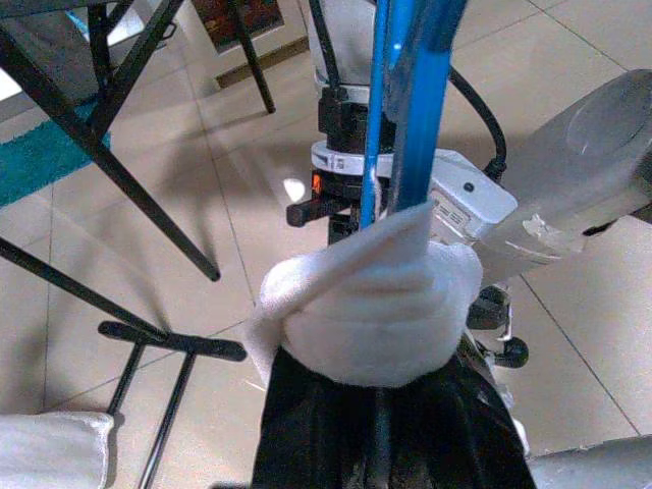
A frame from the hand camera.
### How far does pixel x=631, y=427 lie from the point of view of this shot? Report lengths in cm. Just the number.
73

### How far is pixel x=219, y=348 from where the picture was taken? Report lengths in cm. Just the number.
89

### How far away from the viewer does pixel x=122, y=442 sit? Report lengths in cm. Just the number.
87

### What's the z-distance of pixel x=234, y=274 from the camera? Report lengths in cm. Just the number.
98

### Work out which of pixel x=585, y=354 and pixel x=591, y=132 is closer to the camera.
pixel x=591, y=132

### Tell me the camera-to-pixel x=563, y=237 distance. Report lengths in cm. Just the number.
31

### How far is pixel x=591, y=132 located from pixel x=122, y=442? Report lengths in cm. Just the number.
99

